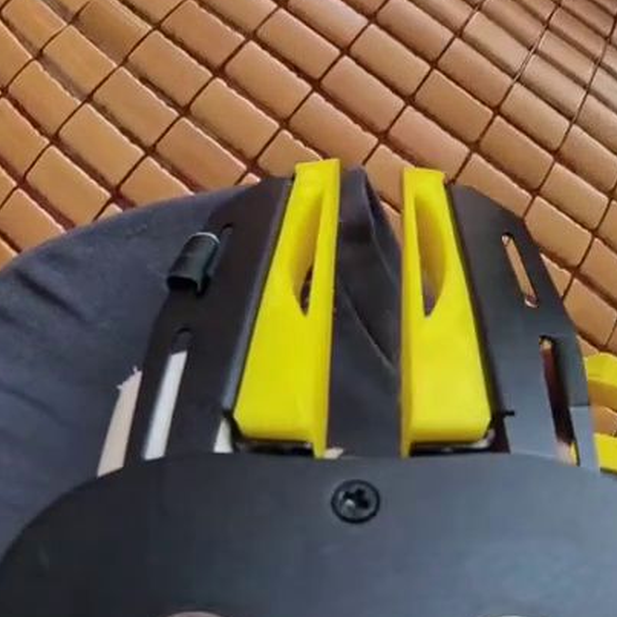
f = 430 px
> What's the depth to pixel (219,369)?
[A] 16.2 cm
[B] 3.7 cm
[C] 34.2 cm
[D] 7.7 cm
[D]
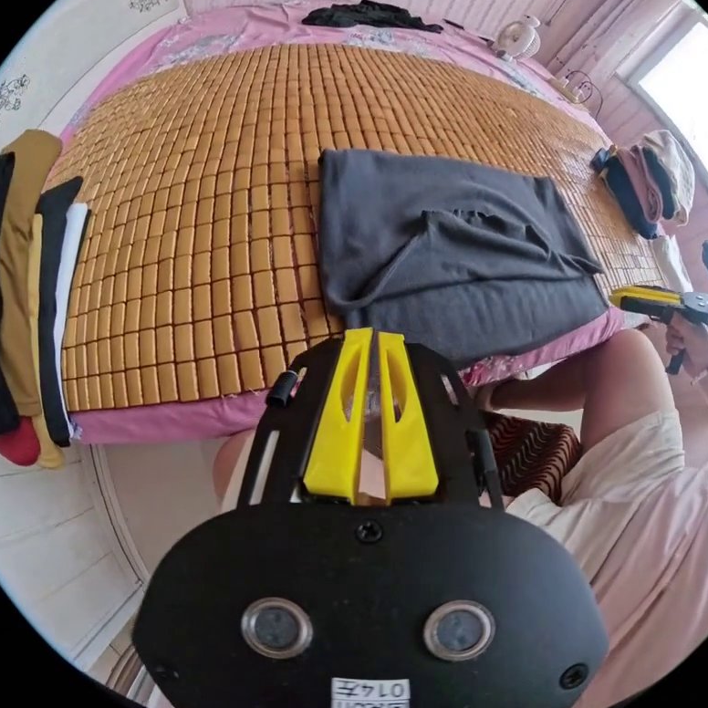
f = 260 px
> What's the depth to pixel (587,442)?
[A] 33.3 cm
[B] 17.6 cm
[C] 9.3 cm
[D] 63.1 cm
[A]
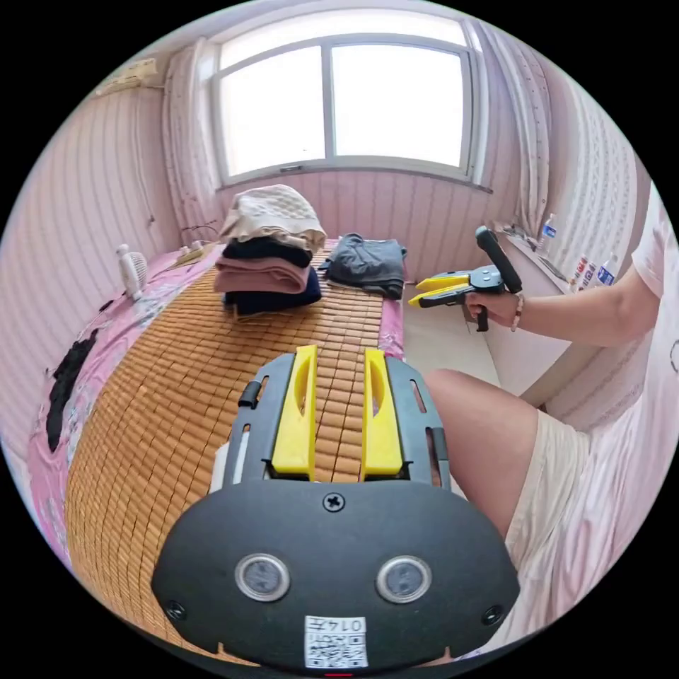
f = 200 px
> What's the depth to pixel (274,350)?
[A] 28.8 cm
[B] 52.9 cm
[B]
